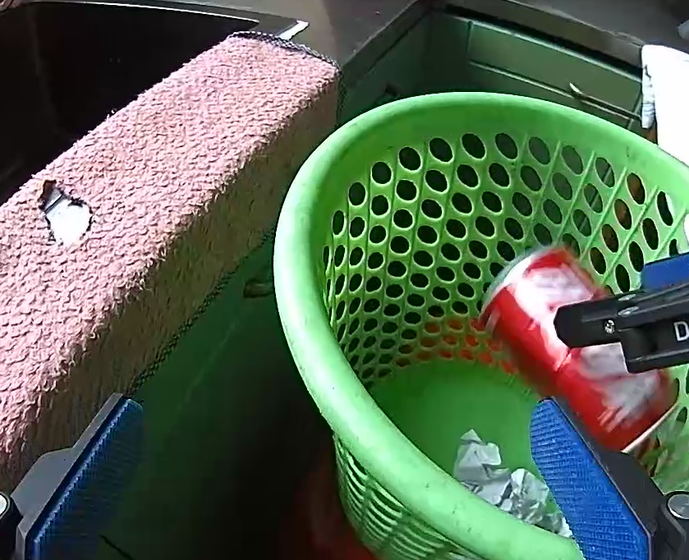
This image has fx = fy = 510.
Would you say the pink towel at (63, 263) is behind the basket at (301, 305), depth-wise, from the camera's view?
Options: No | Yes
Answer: Yes
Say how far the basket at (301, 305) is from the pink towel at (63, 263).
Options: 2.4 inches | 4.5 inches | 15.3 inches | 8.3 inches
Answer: 4.5 inches
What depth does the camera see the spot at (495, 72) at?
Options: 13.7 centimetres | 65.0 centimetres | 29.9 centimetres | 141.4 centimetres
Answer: 65.0 centimetres
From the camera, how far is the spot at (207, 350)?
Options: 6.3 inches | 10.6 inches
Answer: 10.6 inches
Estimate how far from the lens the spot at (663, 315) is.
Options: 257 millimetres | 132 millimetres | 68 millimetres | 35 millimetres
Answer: 132 millimetres
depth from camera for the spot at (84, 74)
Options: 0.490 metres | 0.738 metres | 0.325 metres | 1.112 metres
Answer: 0.490 metres
